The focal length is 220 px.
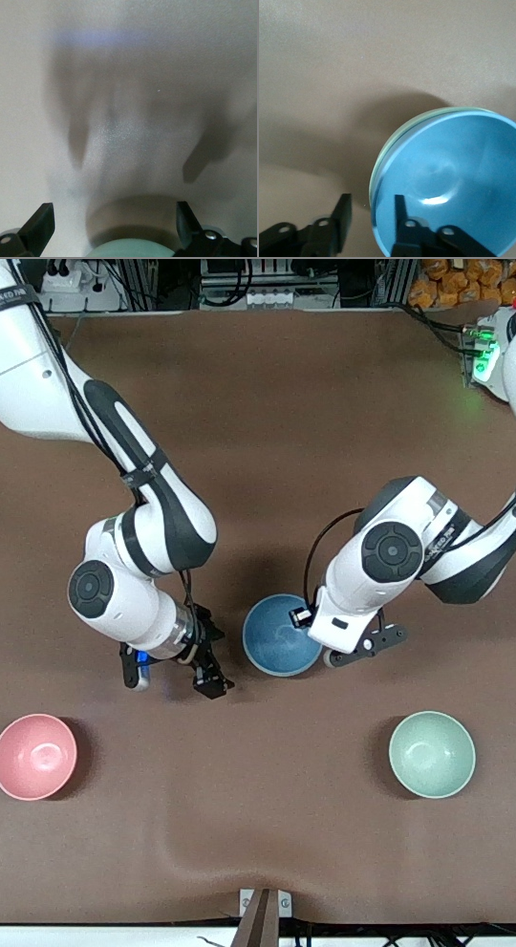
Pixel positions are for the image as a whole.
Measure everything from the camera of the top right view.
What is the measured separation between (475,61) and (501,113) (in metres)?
0.058

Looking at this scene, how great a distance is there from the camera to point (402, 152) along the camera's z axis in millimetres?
181

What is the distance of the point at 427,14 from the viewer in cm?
18.1

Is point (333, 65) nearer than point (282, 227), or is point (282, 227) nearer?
point (282, 227)

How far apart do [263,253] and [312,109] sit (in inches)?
4.91

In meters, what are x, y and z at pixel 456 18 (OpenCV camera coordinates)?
(0.058, -0.093, 0.183)

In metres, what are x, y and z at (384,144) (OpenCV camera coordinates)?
(-0.004, 0.015, 0.208)

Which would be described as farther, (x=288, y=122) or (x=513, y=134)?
(x=288, y=122)

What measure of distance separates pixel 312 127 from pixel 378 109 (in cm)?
6.3

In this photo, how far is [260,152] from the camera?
20.0 centimetres

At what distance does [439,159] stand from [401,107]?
0.059 m

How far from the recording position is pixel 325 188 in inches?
8.52

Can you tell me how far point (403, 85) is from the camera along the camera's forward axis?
19.5 cm

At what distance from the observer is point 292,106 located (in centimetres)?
19.1

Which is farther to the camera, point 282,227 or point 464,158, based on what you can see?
point 464,158

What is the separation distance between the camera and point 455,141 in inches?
7.11

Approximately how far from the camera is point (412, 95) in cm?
19.8
